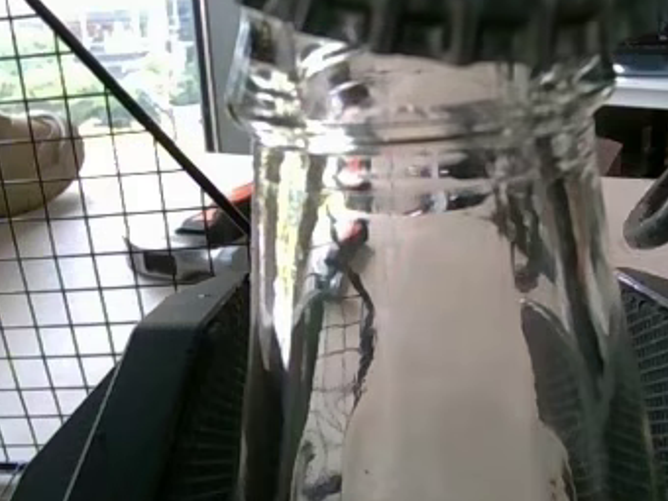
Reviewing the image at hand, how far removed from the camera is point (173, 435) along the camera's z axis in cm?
6.4

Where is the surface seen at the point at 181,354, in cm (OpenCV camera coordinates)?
(-1.4, 0.9, 7.1)

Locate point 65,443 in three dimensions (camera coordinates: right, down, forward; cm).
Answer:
(-2.3, 1.6, 6.6)

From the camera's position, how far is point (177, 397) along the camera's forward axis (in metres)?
0.07

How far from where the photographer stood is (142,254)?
0.46 m

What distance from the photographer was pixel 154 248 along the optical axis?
0.45 m

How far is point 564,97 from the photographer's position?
0.07 metres

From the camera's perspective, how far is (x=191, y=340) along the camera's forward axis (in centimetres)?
7.2

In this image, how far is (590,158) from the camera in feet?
0.24

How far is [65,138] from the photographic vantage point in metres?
0.60

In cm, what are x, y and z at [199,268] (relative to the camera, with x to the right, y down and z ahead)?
(-7.6, 1.0, 44.4)

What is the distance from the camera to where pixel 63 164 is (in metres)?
0.60
